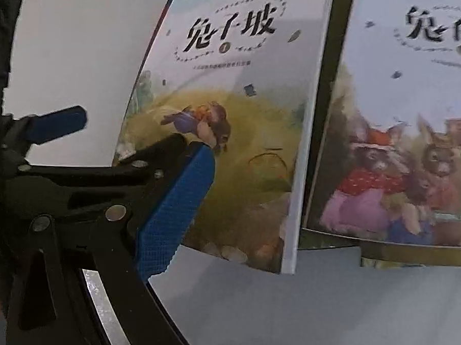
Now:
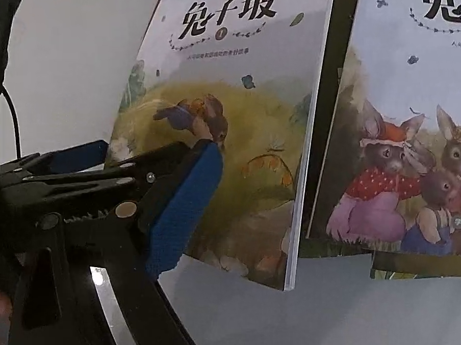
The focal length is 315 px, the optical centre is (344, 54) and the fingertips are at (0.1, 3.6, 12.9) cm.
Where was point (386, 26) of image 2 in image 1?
[374, 45]
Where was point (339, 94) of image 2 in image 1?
[332, 104]
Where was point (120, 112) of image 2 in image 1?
[126, 118]
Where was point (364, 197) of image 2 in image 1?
[353, 193]
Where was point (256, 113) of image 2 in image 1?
[256, 118]
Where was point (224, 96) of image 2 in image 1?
[228, 103]
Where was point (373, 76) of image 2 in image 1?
[361, 88]
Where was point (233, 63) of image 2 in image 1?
[236, 74]
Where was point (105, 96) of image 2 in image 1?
[109, 103]
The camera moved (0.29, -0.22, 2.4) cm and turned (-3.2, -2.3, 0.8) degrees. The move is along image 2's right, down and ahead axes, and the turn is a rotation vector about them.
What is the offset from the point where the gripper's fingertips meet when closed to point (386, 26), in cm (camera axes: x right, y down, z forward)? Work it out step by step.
Match in image 1: (374, 45)
Lens distortion: small
With the camera's turn undone = (374, 45) rotated by (3.2, 2.3, -0.8) degrees = (387, 27)
Disparity in x = 387 - 386 = 1 px, too small to triangulate
Depth by eye ~ 19.4 cm
Right of the camera = (x - centre x) * depth / focal length = (386 - 344) * 19.4 / 315 = 2.6 cm
Down from the camera = (y - centre y) * depth / focal length = (26 - 54) * 19.4 / 315 = -1.7 cm
From the fingertips = (right, down, depth) - fingertips = (2.6, -1.7, 19.4) - (0.1, 3.6, 12.9) = (2.5, -5.3, 6.5) cm
Would closing now pinch that exact spot? no
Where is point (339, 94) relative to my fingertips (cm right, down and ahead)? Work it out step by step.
Match in image 1: (332, 104)
Lens distortion: small
With the camera's turn undone = (332, 104) rotated by (3.2, 2.3, -0.8) degrees = (345, 86)
Disparity in y = 86 - 94 = -8 px, too small to triangulate
Depth by eye ~ 16.7 cm
Right of the camera = (x - centre x) * depth / focal length = (339 - 344) * 16.7 / 315 = -0.3 cm
Down from the camera = (y - centre y) * depth / focal length = (94 - 54) * 16.7 / 315 = 2.1 cm
From the fingertips = (right, down, depth) - fingertips = (-0.3, 2.1, 16.7) - (0.1, 3.6, 12.9) = (-0.4, -1.5, 3.8) cm
Would closing now pinch that exact spot? no
